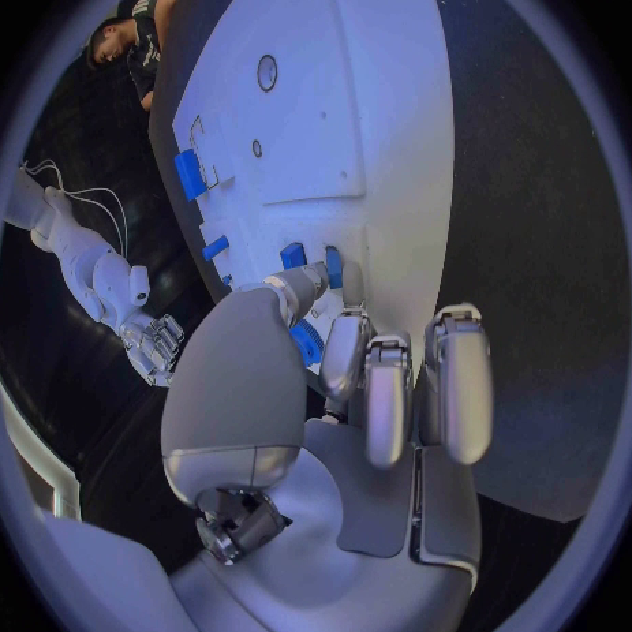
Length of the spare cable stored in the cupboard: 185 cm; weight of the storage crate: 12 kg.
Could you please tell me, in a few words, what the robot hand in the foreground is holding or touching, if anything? A small blue piece
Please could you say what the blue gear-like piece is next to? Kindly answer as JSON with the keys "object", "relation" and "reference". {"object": "blue gear-like piece", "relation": "next to", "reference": "the robot hand in the foreground"}
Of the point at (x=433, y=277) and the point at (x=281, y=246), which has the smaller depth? Closer: the point at (x=433, y=277)
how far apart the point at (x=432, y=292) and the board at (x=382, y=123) Roughly 3.6 in.
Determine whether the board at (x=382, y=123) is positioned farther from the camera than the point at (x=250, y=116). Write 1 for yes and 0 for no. 0
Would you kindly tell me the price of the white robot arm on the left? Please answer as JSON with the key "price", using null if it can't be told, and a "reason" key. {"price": null, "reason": "The photo doesn't show what the robot arm cost."}
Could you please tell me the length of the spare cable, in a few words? 185 cm
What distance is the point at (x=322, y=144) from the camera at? Somewhere near 3.9 in.
